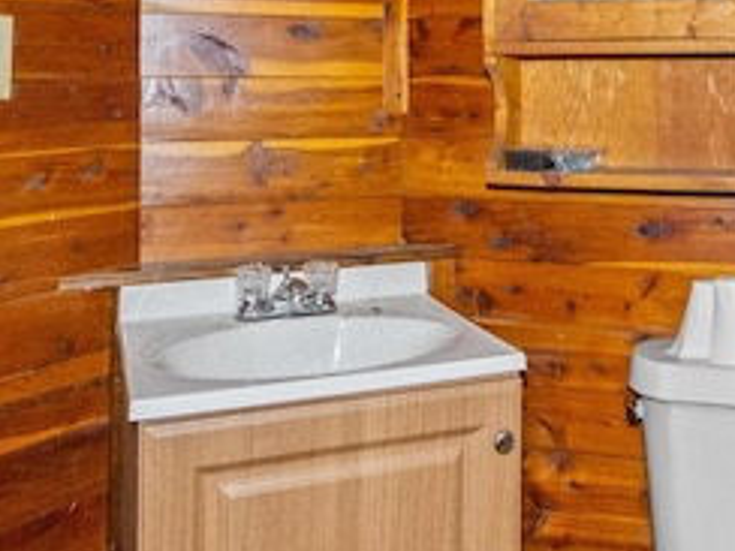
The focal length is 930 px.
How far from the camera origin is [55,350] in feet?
4.61

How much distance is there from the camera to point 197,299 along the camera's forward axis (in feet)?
5.06

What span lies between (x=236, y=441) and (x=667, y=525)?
63cm

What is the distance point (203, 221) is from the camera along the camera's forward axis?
1.56 meters

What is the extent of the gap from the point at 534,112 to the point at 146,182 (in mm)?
650

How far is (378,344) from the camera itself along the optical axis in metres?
1.50

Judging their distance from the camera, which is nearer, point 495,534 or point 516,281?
point 495,534

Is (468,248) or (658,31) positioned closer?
(658,31)

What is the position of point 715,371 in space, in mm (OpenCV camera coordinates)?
(489, 133, 1274)

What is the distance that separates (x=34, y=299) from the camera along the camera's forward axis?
4.49ft

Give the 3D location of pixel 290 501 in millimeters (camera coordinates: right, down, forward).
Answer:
(-87, 270, 1198)

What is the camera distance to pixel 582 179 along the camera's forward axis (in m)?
1.44

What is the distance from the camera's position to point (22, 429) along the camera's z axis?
137cm

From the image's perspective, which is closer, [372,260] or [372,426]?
[372,426]

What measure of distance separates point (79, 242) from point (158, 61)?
0.31m

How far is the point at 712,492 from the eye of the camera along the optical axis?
4.24 feet

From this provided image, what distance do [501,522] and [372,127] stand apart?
0.71 meters

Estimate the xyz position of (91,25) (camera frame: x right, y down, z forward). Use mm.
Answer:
(-403, -374, 1395)

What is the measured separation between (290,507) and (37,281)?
487 mm

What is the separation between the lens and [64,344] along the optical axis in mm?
1419

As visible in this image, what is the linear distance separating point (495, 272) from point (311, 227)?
1.07 ft
